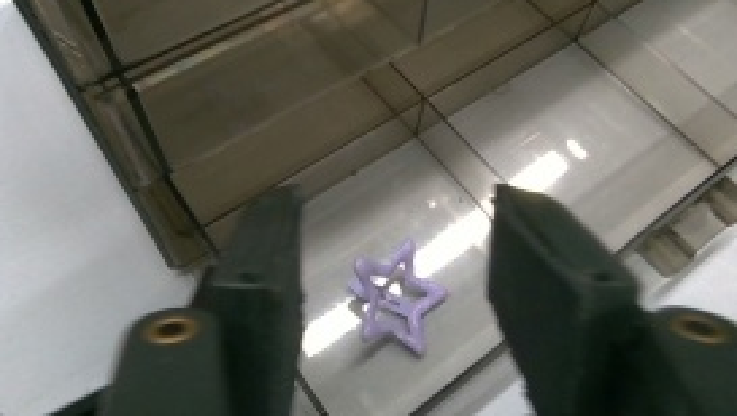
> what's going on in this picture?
a gripper is positioned over a see-through divided plastic box with a purple star-shaped item in one of its compartments.
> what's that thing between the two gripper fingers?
a purple open star shape
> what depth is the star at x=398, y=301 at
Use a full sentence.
The depth of the star at x=398, y=301 is 6 inches.
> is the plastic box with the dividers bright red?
no, it's a see-through smoky grey-brown
